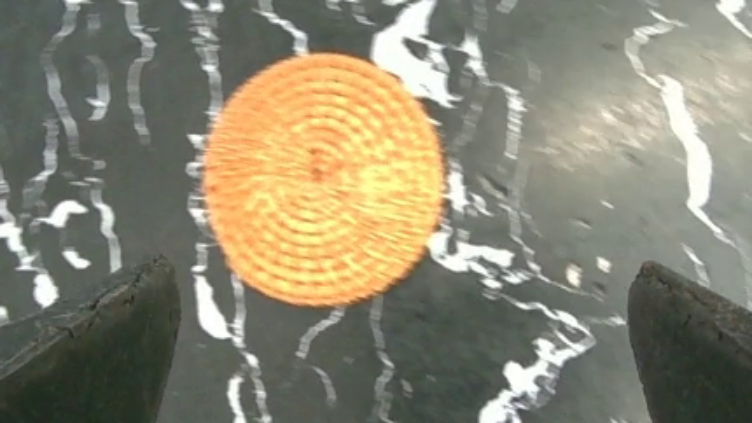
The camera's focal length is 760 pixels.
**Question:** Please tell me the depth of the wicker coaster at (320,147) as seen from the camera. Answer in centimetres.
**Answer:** 30.0 cm

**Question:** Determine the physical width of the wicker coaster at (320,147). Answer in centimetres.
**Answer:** 9.7 cm

